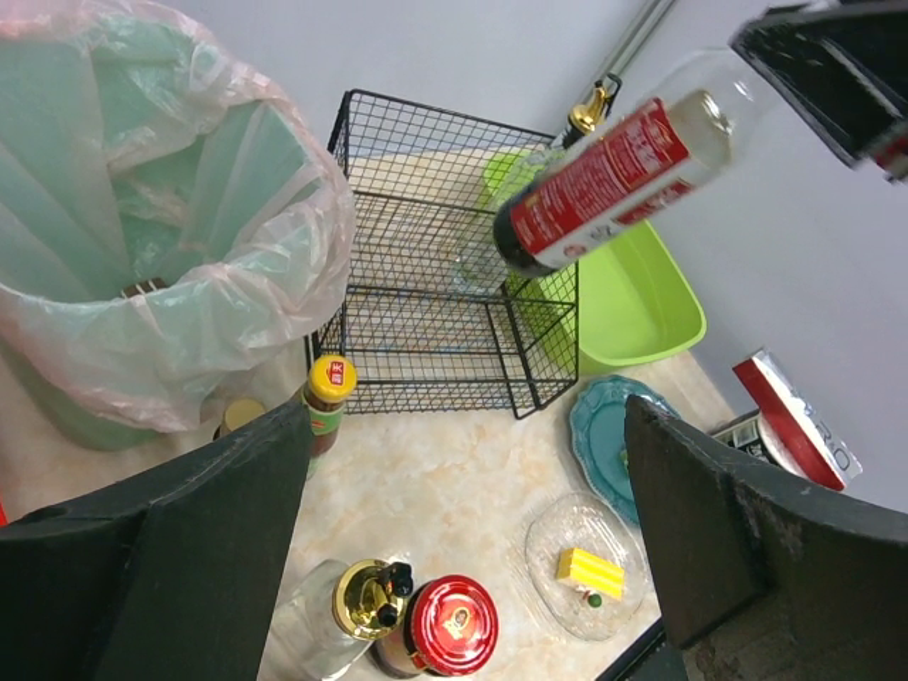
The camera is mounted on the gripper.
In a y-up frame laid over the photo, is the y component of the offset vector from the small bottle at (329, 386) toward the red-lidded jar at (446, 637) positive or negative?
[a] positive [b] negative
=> b
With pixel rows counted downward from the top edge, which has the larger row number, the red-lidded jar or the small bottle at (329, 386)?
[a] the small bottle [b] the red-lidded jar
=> b
